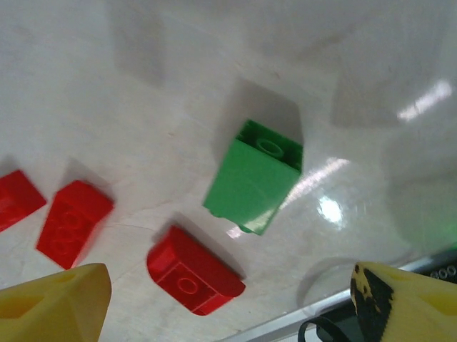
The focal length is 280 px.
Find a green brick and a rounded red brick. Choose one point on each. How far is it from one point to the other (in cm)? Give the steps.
Green brick: pixel (253, 178), depth ≈ 12.0 cm
Rounded red brick: pixel (193, 274), depth ≈ 17.3 cm
Difference in the image plane ≈ 6.9 cm
Depth difference = 17.3 - 12.0 = 5.3 cm
Distance = sqrt(difference in the image plane^2 + depth difference^2) = sqrt(6.9^2 + 5.3^2) = 8.7 cm
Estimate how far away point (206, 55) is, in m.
0.133
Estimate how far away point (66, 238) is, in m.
0.189
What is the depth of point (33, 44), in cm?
15.5
